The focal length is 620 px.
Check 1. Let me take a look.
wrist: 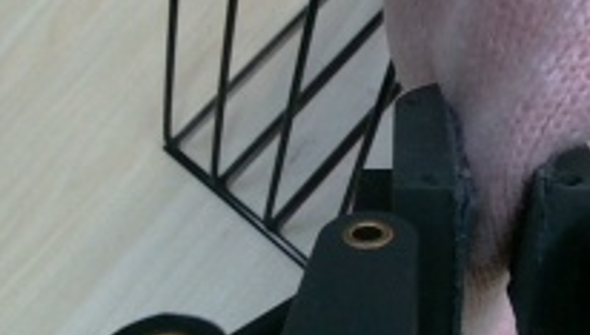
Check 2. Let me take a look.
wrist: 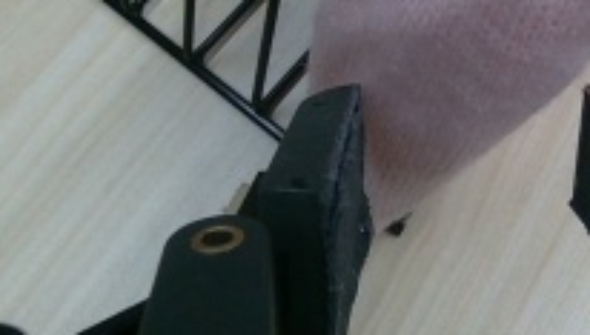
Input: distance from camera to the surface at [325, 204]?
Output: ~7.5 centimetres
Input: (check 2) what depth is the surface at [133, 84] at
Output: ~24.2 centimetres
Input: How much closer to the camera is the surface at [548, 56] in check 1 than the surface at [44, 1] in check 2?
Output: 17.8 centimetres
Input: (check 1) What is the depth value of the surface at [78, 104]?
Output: ~32.3 centimetres
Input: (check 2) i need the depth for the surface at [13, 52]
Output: ~25.4 centimetres
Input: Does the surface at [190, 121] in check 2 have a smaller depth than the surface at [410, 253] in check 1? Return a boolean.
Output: false
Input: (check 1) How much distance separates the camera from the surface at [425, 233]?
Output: ~8.0 centimetres
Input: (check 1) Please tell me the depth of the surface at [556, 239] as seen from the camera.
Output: ~7.8 centimetres
